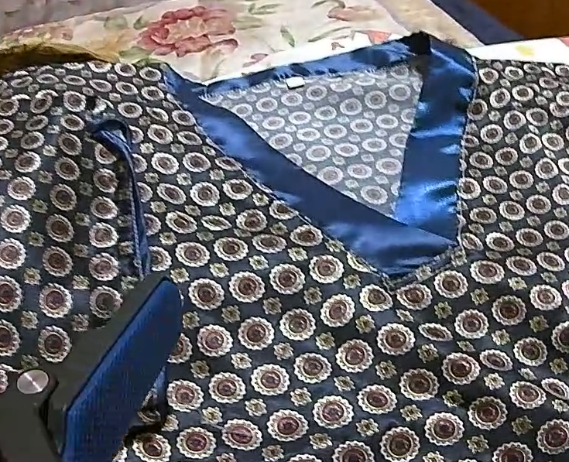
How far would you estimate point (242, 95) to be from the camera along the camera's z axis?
0.353 m

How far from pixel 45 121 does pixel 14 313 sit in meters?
0.124

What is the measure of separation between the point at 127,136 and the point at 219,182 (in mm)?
62

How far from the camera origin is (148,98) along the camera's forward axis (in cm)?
30.6

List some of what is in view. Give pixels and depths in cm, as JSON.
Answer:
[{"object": "bed", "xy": [266, 20], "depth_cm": 112.6}, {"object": "patterned shirt", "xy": [313, 326], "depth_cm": 21.3}]

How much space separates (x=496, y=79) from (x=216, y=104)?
211 mm

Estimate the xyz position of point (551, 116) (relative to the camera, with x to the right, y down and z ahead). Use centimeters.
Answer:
(18.6, -7.7, 29.1)

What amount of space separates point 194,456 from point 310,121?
233mm

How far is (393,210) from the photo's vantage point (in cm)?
26.6

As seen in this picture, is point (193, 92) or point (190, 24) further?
point (190, 24)

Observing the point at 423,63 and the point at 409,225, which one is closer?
the point at 409,225

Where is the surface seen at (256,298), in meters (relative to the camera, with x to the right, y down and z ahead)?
(-0.013, 0.031, 0.222)

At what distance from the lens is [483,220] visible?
0.825 ft

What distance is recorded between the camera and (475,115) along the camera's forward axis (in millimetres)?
310

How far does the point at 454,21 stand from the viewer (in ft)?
3.574

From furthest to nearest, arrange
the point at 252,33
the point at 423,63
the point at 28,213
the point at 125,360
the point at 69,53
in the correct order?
the point at 252,33 → the point at 423,63 → the point at 69,53 → the point at 28,213 → the point at 125,360

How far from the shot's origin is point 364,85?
346mm

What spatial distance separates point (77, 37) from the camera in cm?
110.9
